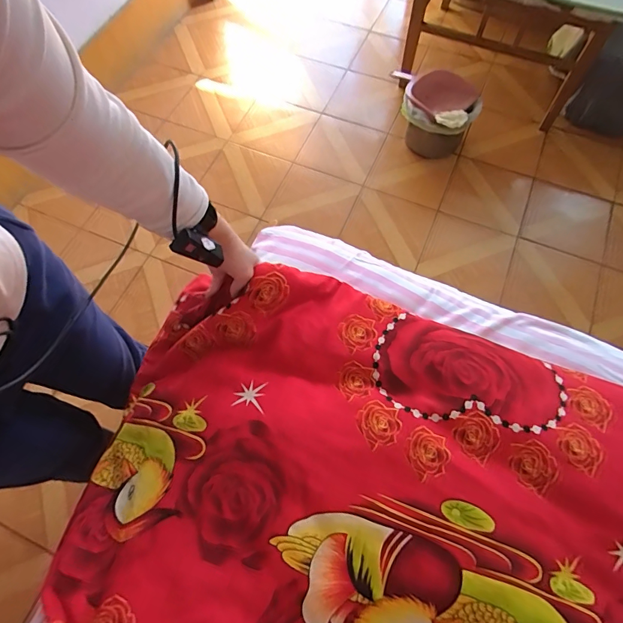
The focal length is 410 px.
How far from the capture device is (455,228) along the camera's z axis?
4.828 feet

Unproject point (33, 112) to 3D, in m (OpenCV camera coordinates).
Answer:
(-0.185, -0.132, 0.271)

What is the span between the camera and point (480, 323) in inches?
30.73

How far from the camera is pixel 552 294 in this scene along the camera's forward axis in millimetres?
1382

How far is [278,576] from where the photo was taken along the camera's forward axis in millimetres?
542

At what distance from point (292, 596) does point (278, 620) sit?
3.2 cm

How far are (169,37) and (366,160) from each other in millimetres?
996

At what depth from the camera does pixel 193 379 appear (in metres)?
0.658

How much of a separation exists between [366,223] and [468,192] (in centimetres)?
49.6

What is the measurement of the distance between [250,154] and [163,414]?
1.184 m

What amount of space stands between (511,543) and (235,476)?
1.283 feet

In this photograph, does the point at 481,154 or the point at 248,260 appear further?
the point at 481,154

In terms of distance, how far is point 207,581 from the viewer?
1.760ft

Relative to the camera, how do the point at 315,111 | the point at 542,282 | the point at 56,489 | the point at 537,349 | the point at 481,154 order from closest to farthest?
the point at 537,349, the point at 56,489, the point at 542,282, the point at 315,111, the point at 481,154

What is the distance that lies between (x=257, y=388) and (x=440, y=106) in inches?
55.28

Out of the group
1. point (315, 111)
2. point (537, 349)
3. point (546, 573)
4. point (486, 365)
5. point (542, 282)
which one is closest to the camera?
point (546, 573)

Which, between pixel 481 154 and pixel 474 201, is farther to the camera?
pixel 481 154

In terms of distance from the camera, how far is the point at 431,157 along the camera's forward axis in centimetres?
156.7

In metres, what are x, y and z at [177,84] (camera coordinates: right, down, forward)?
(-0.555, -0.939, 1.686)

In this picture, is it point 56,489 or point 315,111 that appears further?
point 315,111

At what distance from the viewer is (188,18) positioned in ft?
5.682

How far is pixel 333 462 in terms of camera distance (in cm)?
58.4

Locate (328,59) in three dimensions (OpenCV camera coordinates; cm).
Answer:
(7.4, -109.1, 175.8)
